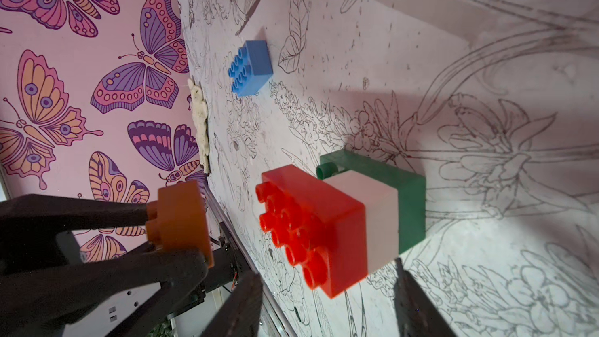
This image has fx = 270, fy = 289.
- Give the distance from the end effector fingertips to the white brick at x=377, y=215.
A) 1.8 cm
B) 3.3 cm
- B) 3.3 cm
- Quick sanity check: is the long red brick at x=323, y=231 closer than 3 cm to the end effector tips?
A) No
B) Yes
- B) Yes
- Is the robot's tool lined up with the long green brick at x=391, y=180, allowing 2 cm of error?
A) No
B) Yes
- A) No
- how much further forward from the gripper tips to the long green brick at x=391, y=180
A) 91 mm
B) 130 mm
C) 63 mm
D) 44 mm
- D) 44 mm
